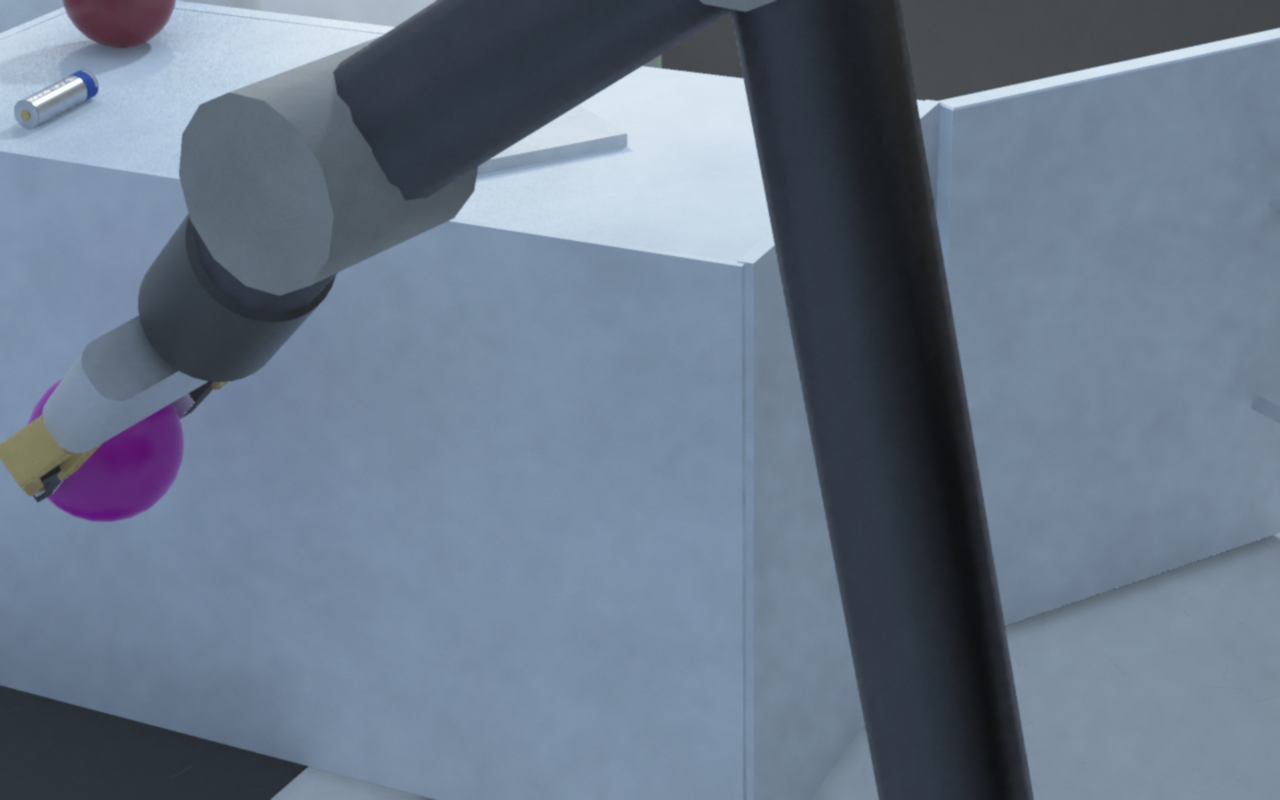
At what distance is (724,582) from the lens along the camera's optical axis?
1045mm

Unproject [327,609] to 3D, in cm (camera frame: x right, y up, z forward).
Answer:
(-14.5, -9.7, 114.9)

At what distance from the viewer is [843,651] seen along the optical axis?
3.835 feet

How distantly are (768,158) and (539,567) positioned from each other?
0.356 m

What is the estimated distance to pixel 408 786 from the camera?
46.10 inches

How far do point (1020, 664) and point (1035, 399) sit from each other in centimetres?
13.7

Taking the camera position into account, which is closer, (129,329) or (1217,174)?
(129,329)

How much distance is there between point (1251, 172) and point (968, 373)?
190 millimetres

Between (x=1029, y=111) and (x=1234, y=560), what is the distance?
324 millimetres

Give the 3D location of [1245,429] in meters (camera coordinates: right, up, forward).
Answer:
(0.326, -0.016, 1.339)

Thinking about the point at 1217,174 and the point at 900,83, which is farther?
the point at 1217,174

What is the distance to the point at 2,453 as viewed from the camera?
0.963 m

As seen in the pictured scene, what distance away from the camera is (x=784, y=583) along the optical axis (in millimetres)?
1078

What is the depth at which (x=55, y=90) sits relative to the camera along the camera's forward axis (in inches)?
45.84

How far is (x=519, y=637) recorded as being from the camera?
1106 millimetres

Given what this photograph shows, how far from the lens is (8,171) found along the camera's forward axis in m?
1.130

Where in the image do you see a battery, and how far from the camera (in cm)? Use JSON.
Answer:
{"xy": [56, 99], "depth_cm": 116.1}

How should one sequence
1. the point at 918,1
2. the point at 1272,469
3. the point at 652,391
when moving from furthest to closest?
the point at 918,1, the point at 1272,469, the point at 652,391
